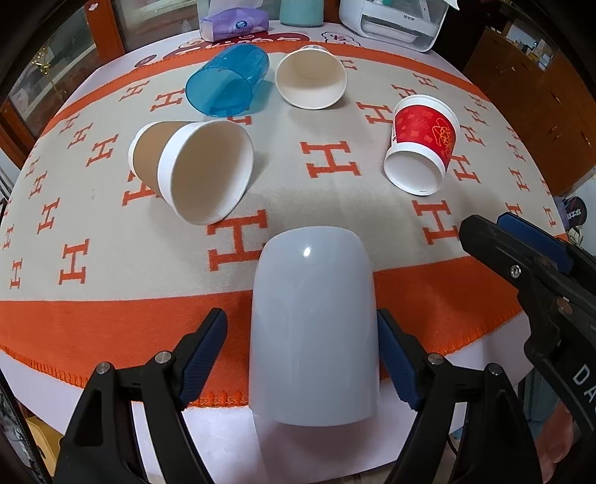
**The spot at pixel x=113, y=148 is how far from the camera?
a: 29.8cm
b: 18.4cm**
b

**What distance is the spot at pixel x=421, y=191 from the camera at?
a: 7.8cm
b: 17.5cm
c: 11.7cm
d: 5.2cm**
b

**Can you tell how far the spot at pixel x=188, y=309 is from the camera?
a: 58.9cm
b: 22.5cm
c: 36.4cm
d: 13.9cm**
d

